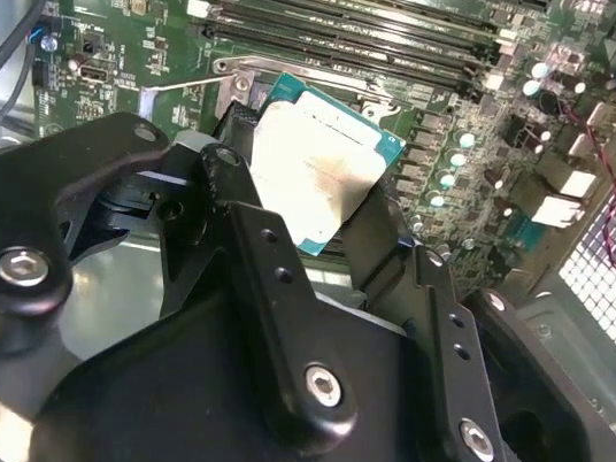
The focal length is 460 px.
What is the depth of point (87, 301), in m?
0.240
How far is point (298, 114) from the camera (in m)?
0.138
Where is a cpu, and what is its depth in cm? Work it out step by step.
Position in the image: (313, 175)
Edge pixels: (254, 136), (362, 201)
Size in the image = sqrt((362 - 254)^2 + (201 - 136)^2) = 126 px
Physical size: about 4.2 cm
Distance = focal length * physical size / size in the image = 460 * 4.2 / 126 = 15.3 cm
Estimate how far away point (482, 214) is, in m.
0.286
